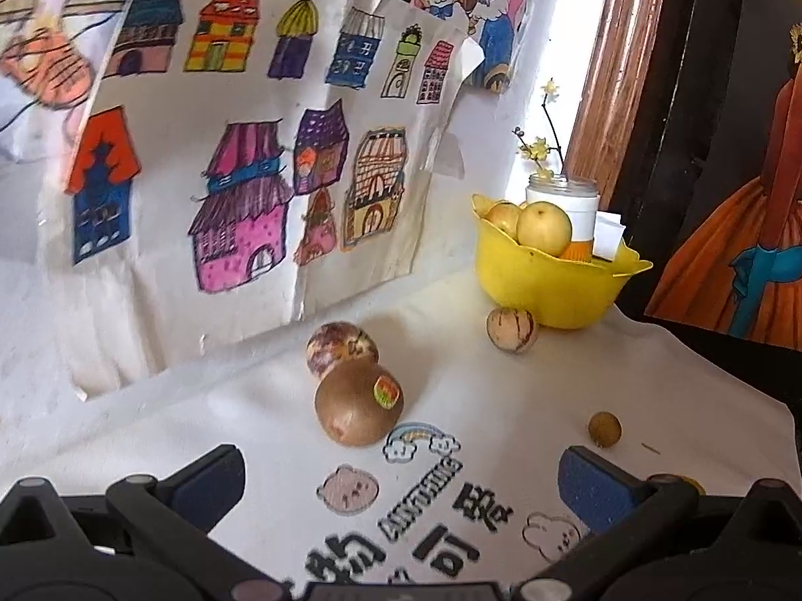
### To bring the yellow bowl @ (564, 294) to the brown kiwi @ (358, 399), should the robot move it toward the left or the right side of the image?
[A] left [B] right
A

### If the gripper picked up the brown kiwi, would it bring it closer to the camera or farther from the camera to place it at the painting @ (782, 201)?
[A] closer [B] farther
B

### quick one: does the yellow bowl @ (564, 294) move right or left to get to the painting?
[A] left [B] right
B

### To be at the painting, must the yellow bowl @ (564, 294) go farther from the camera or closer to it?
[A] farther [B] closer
A

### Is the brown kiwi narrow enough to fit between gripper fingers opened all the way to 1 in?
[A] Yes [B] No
B

